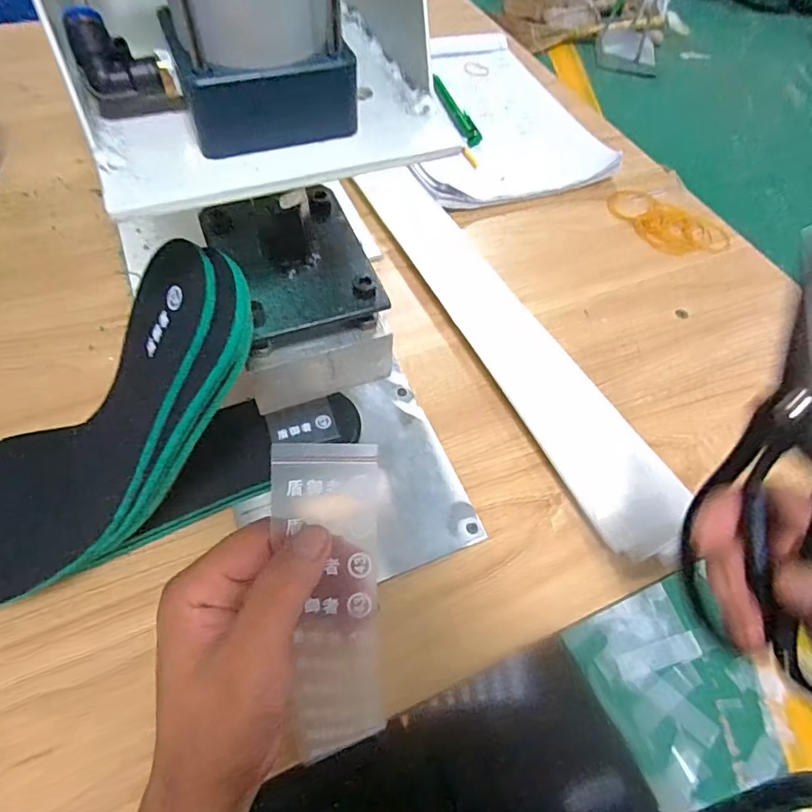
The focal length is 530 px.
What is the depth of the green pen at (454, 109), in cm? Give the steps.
Edge pixels: (433, 74), (479, 143)
Physical size across the view ≈ 9.2 cm
Size in pixels = √((479 − 433)² + (143 − 74)²) = 83 px
Distance = focal length × physical size / size in pixels = 530 × 9.2 / 83 = 58.7 cm
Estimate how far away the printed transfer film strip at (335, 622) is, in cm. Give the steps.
Edge pixels: (329, 444), (329, 755)
Physical size across the view ≈ 13.0 cm
Size in pixels = 755 − 444 = 311 px
Distance = focal length × physical size / size in pixels = 530 × 13.0 / 311 = 22.2 cm
